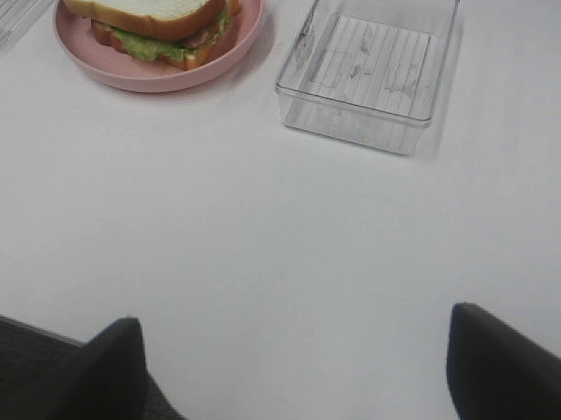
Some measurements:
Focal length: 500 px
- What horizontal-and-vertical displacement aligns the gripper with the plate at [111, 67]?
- left 161 mm, up 30 mm
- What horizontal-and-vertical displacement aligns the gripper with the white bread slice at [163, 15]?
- left 103 mm, up 76 mm
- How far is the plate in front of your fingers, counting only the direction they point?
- 409 mm
